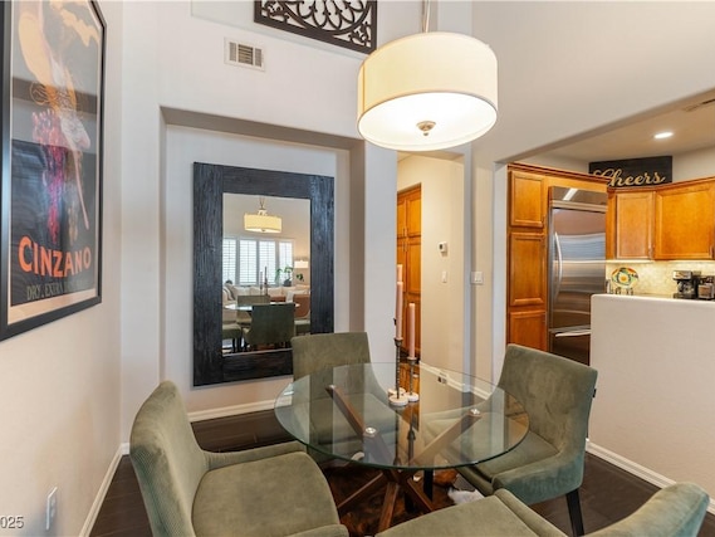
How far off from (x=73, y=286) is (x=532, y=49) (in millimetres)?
3552

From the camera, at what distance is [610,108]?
238cm

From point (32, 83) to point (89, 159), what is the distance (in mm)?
595

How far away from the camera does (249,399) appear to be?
3185 millimetres

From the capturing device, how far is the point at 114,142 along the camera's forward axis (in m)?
2.19

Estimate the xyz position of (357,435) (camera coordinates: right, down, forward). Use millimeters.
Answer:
(-1, 695, 1508)

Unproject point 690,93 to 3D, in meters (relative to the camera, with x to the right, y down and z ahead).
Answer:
(1.81, -0.95, 1.98)

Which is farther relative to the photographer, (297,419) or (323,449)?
(297,419)

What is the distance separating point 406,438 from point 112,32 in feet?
8.97

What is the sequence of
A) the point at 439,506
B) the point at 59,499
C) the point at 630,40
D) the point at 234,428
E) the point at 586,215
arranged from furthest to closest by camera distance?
the point at 586,215, the point at 234,428, the point at 630,40, the point at 439,506, the point at 59,499

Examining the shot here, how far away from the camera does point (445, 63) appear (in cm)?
129

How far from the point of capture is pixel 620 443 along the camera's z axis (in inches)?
92.8

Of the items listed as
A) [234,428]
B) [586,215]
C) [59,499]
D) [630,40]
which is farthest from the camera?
[586,215]

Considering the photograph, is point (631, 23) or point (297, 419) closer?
point (297, 419)

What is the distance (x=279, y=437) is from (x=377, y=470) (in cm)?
89

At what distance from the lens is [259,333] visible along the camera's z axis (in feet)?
10.5

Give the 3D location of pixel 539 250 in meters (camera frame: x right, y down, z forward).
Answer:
(1.82, -0.18, 3.65)

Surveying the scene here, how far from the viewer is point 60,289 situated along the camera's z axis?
131 cm

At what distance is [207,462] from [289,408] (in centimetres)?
42

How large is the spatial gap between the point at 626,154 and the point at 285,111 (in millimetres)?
4205

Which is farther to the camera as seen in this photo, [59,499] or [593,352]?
[593,352]

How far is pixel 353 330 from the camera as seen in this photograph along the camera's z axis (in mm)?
3375

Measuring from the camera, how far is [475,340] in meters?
3.57
